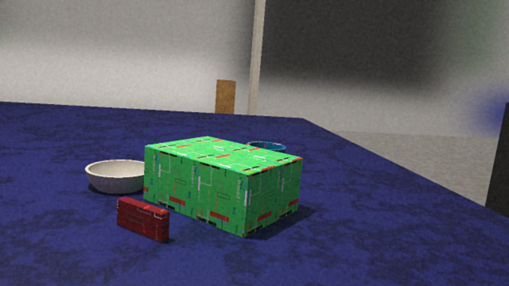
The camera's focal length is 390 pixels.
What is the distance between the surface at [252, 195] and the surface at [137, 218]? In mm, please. 102
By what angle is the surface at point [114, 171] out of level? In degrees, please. 61
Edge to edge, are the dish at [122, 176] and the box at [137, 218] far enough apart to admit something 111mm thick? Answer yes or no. no
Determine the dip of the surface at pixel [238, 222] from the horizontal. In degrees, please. 90
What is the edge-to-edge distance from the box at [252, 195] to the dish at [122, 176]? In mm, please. 15
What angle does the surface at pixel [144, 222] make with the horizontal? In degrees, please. 90
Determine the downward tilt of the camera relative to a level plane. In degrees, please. 11
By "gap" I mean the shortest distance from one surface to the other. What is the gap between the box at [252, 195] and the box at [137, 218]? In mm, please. 47
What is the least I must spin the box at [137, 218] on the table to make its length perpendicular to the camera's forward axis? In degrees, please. 31
